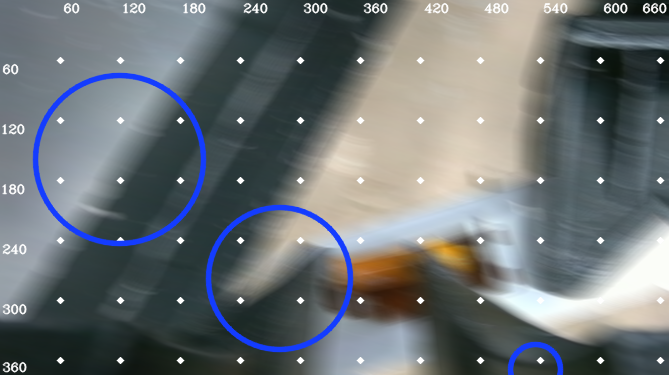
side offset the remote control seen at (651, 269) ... Right 3.5 in
